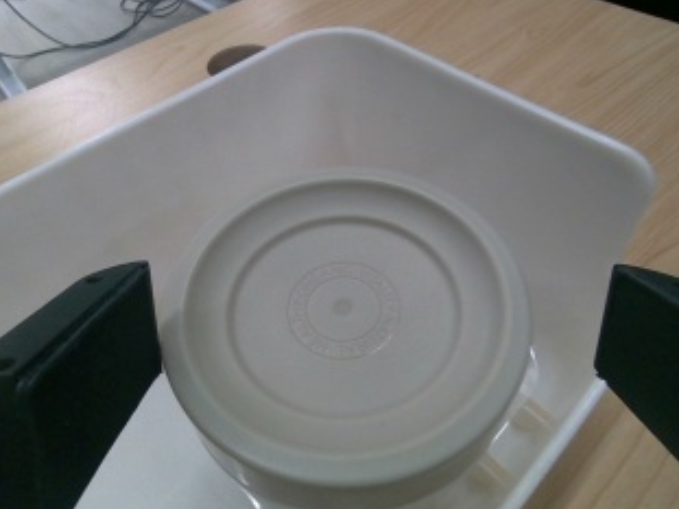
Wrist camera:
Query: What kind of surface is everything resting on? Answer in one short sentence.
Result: It is a light brown wood-grain tabletop.
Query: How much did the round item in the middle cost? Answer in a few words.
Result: Can't tell from the photo.
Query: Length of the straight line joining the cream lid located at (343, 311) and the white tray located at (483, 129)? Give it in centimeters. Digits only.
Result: 8.1
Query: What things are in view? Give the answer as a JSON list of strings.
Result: ["round container with a pale lid", "white tray", "wooden tabletop", "black gripper fingers", "dark cables"]
